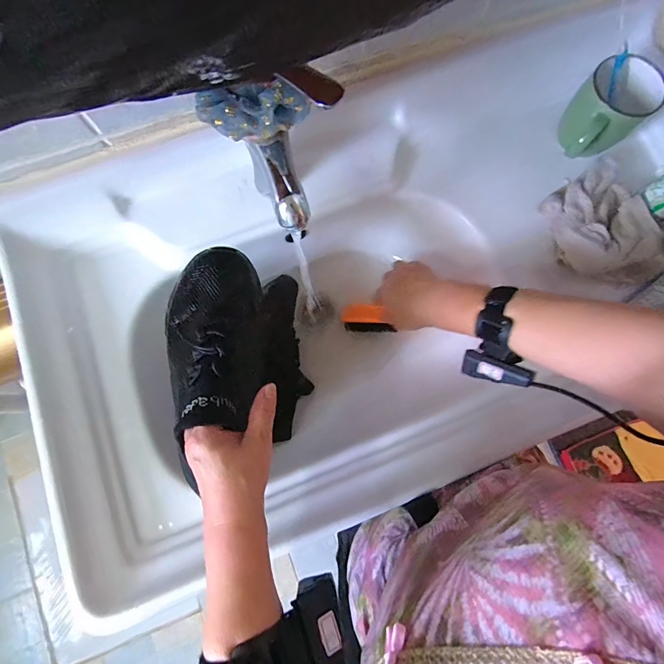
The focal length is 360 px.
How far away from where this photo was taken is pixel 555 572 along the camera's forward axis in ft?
0.588

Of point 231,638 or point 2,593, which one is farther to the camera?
point 2,593

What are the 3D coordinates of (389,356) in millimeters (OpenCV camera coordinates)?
(84, 35, 532)

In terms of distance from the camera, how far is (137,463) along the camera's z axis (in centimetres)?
42.8

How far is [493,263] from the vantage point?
0.496 metres

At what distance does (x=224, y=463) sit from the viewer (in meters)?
0.287

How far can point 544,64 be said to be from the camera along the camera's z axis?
1.481 feet

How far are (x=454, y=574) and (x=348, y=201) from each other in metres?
0.430

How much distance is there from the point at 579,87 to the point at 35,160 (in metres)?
0.636

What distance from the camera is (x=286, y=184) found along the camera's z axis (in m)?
0.321

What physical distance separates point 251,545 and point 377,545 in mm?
163

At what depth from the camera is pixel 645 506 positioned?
0.182 m

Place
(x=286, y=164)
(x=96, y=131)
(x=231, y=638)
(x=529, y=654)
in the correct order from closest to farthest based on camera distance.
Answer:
(x=529, y=654), (x=231, y=638), (x=286, y=164), (x=96, y=131)

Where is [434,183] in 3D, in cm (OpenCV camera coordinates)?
(14.1, -20.7, 49.6)

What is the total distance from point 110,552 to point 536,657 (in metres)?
0.405

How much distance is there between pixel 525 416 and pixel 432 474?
0.119 metres

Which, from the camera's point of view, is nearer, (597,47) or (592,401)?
(592,401)

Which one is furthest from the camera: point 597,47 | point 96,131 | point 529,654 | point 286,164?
point 597,47

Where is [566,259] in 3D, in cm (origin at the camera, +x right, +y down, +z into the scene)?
(29.2, -9.2, 44.8)

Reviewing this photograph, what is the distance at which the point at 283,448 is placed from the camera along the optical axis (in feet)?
1.661

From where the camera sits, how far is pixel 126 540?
0.403m

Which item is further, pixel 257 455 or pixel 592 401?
pixel 592 401

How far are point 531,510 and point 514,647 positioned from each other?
0.214ft
